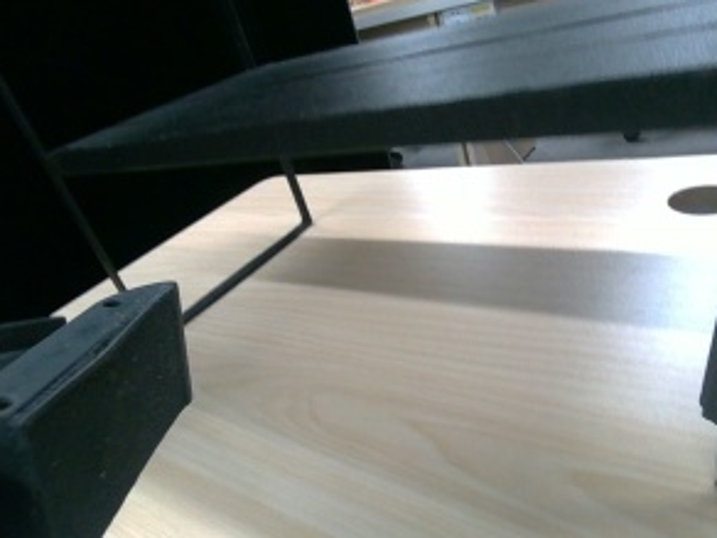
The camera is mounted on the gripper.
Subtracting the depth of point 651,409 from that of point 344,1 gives 1.167 meters.
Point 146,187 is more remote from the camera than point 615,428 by 1.106 meters.
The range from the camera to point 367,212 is 0.429 meters.
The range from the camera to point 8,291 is 1.149 meters.
